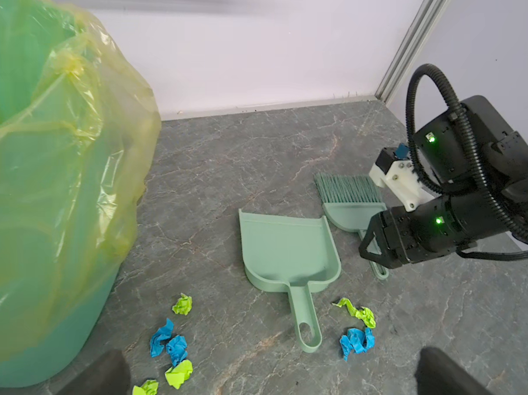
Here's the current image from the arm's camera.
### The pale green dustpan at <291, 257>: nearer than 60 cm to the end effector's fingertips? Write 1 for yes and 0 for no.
1

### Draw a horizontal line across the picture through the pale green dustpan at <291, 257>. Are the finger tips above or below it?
below

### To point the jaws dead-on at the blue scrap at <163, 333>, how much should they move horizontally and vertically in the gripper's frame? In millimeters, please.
114 mm to the left / 188 mm down

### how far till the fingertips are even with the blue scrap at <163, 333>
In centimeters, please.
17.5 cm

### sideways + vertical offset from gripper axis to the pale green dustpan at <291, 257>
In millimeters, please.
42 mm to the right / 178 mm down

